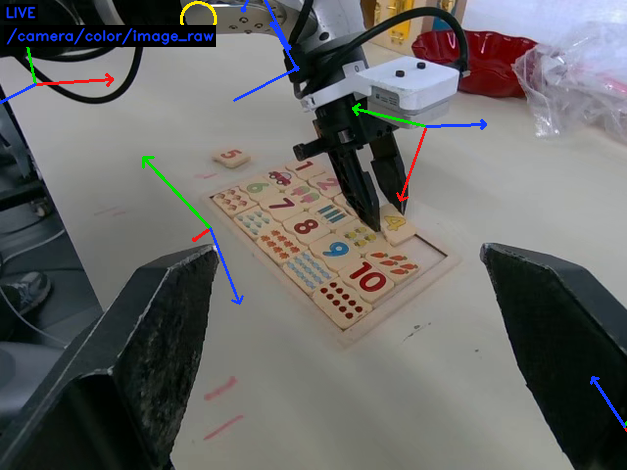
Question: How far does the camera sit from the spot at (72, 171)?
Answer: about 39 cm

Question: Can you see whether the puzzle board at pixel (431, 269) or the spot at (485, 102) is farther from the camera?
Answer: the spot at (485, 102)

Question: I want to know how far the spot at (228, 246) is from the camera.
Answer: about 31 cm

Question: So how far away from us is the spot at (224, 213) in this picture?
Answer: about 34 cm

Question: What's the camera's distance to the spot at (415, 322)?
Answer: about 26 cm

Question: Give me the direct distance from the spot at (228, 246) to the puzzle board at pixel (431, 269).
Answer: about 16 cm

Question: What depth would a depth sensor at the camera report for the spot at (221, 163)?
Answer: about 41 cm

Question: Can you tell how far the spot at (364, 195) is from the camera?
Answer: about 31 cm

